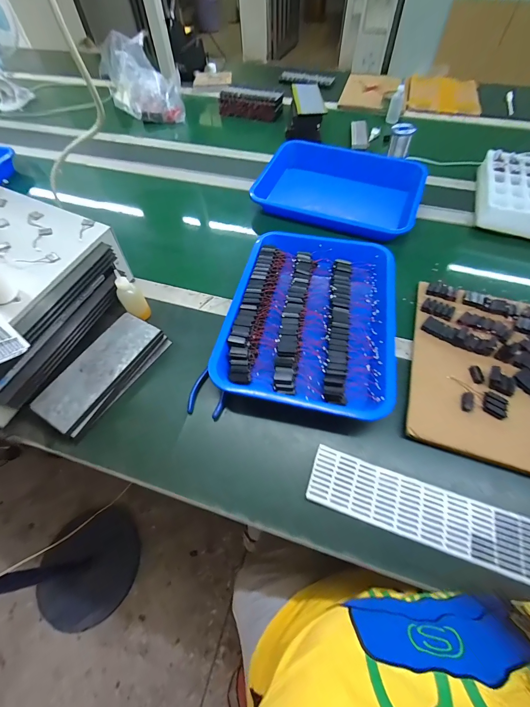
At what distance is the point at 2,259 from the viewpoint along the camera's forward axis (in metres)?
0.418

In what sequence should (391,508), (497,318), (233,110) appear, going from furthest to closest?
(233,110), (497,318), (391,508)

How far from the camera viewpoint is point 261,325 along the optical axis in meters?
0.486

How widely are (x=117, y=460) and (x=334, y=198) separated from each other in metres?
0.805

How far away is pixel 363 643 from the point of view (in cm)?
23.5

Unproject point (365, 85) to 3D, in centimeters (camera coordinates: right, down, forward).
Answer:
(37.2, -99.6, 107.0)

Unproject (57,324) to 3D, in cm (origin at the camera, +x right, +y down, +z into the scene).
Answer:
(-31.9, -4.4, 44.2)

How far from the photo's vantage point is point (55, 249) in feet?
1.443

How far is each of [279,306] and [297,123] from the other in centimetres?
70.1

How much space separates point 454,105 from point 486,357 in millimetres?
1095

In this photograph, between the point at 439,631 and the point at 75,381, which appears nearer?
the point at 439,631

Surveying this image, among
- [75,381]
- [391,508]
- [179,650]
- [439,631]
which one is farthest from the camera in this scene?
[179,650]

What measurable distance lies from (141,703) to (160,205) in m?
2.066

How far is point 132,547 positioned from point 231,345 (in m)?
0.936

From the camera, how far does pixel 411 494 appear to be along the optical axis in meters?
0.372

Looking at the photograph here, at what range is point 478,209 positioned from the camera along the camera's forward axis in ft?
2.252

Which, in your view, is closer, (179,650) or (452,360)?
(452,360)

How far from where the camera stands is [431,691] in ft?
0.623

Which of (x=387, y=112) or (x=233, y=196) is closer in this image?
(x=387, y=112)

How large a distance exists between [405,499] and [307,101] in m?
1.048

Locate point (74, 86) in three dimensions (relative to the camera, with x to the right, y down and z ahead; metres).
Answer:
(-0.799, -1.124, 1.210)

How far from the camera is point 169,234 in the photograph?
1.787 m

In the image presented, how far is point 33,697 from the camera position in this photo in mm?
834
